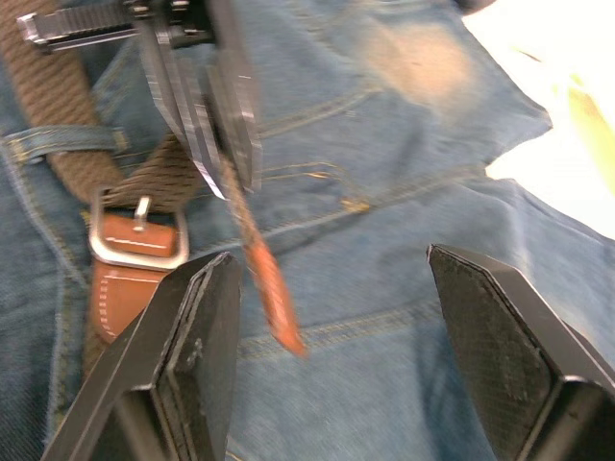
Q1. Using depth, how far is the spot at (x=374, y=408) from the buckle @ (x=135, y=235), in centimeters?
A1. 13.8 centimetres.

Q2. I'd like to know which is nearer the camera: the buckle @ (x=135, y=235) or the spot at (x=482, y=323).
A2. The spot at (x=482, y=323).

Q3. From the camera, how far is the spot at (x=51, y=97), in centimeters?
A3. 17.2 centimetres.

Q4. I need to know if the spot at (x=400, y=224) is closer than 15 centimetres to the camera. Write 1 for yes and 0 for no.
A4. 0

